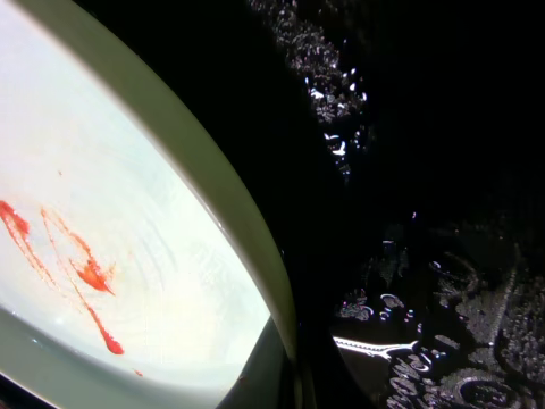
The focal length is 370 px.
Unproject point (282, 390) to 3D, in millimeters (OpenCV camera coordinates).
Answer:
(2, 32, 63)

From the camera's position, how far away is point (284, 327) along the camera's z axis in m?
0.078

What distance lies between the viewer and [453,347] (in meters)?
0.086

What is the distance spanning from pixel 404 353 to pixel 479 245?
4.0 cm

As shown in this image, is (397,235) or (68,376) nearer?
(397,235)

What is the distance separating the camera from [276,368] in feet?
0.215

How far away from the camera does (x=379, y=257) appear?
0.263 feet

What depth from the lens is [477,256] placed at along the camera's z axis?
7.0 centimetres

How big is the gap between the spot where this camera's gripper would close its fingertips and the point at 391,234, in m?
0.041

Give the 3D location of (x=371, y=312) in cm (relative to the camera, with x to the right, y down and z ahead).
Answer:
(2.5, 2.7, 9.1)

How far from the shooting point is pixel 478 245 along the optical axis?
0.069m

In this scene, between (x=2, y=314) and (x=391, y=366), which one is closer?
(x=391, y=366)

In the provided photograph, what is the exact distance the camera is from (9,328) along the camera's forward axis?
17.7 centimetres

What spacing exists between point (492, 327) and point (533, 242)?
0.081 ft

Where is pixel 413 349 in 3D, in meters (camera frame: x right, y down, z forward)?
(0.036, 0.037, 0.092)

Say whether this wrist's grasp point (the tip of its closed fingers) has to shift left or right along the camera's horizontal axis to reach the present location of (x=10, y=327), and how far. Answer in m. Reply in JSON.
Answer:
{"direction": "left", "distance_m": 0.126}

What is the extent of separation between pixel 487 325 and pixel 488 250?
0.021 meters

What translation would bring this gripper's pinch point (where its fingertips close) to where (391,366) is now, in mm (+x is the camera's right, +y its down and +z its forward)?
(29, 10, 5)

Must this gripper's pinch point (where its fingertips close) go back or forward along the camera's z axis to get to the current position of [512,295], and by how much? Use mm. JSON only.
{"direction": "back", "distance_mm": 23}

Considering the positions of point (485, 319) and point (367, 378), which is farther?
point (367, 378)

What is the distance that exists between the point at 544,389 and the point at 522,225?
4.7cm

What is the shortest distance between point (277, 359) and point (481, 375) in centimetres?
5.6

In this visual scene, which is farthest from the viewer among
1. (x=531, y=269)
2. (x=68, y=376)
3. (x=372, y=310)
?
(x=68, y=376)

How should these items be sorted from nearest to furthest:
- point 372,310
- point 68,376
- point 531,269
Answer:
point 531,269, point 372,310, point 68,376

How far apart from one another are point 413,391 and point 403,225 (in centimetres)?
5.8

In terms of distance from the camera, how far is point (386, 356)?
9.8 cm

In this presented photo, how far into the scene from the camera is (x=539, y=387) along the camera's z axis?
0.272ft
